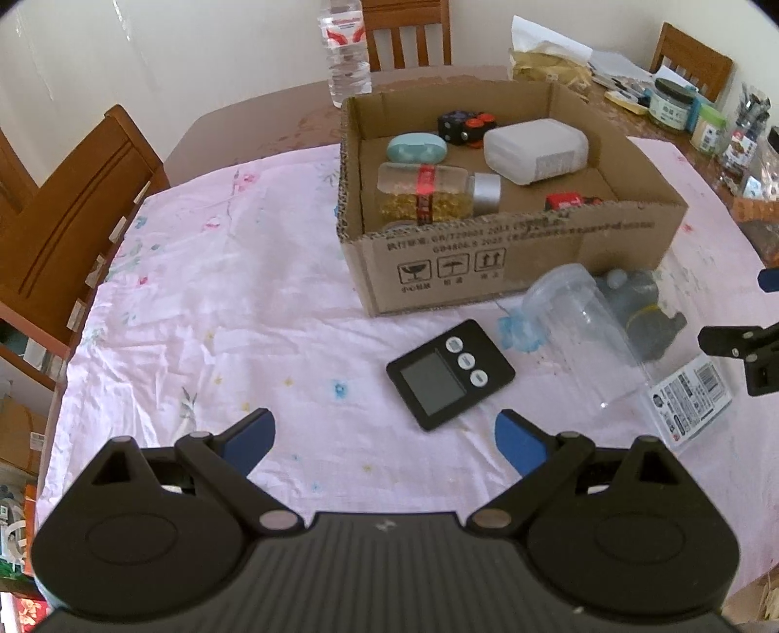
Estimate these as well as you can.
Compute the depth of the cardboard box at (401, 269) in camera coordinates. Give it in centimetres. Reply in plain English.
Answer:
The estimated depth of the cardboard box at (401, 269) from the camera is 21.5 centimetres.
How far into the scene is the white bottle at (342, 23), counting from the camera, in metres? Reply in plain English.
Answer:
The white bottle at (342, 23) lies at roughly 0.345 metres from the camera.
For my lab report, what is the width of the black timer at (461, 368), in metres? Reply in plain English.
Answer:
The estimated width of the black timer at (461, 368) is 0.068 metres.
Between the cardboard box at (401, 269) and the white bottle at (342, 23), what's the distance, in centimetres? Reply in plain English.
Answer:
In the real scene, the cardboard box at (401, 269) and the white bottle at (342, 23) are separated by 38.9 centimetres, point to point.
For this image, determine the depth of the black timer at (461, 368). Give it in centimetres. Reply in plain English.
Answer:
The camera sees the black timer at (461, 368) at a depth of 22.0 centimetres.
